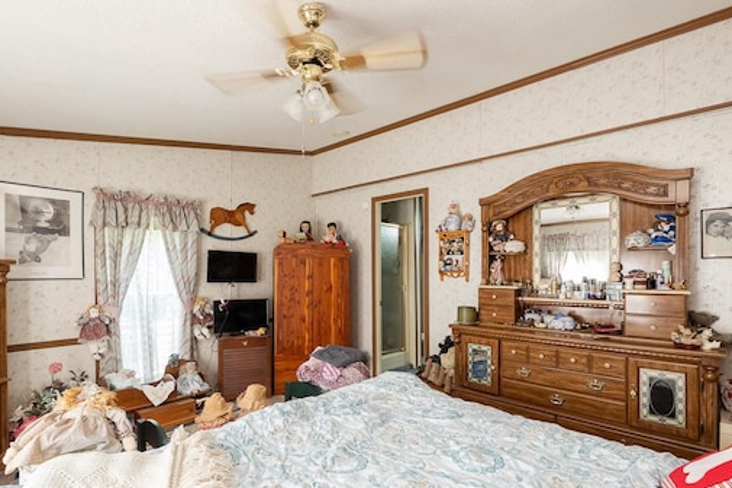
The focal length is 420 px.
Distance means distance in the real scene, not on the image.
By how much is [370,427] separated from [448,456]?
0.40 m

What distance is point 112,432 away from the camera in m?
2.13

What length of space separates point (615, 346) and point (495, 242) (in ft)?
3.92

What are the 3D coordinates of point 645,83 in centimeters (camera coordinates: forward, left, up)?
(277, -173, 99)

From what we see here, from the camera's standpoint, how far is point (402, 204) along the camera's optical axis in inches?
214

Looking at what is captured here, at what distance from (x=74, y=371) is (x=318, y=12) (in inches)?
150

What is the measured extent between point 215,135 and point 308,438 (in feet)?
11.1

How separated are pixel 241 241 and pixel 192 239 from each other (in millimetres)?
558

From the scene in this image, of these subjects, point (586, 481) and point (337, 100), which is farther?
point (337, 100)

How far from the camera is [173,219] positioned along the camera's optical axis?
4304mm

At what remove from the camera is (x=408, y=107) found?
3.72 m

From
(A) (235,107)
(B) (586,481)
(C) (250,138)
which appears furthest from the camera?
(C) (250,138)

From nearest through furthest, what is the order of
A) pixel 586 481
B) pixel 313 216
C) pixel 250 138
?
pixel 586 481
pixel 250 138
pixel 313 216

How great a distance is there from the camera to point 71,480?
1.20 meters

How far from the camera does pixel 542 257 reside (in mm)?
3314

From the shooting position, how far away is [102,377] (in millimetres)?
3853

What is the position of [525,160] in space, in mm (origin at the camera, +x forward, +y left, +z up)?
(3453, -1262, 659)

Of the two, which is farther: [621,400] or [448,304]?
[448,304]

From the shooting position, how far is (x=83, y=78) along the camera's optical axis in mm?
2811

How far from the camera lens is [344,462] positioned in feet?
4.88

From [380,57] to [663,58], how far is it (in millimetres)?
1842

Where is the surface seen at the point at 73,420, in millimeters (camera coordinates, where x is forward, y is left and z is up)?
(2052, 1534, -926)
